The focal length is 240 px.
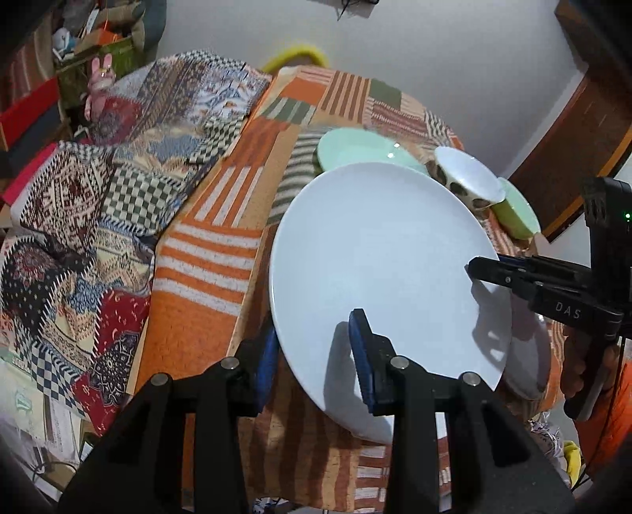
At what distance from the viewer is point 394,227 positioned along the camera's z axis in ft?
0.56

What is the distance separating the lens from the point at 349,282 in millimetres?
143

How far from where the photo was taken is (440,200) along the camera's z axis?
183 mm

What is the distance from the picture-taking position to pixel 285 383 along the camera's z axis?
0.16m

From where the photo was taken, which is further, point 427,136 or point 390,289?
point 427,136

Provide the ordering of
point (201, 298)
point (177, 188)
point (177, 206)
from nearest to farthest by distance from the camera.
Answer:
point (201, 298), point (177, 206), point (177, 188)

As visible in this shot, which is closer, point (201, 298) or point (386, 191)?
point (386, 191)

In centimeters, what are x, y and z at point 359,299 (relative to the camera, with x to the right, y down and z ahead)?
(2.5, 2.6, 14.2)

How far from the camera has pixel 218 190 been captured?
0.29 meters

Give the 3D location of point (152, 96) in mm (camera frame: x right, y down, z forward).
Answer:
(-476, -457, 464)

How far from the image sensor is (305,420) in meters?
0.15

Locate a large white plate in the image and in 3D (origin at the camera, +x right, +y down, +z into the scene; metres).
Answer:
[379, 253], at (0.042, -0.001, 0.160)

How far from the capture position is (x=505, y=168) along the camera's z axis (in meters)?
1.79

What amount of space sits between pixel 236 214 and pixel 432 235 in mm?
207

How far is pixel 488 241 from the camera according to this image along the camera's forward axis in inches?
6.99

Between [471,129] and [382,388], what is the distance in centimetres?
214.5

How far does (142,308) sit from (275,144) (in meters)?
0.29

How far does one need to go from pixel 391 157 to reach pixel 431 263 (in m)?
0.24

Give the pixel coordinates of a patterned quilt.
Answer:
(99, 206)
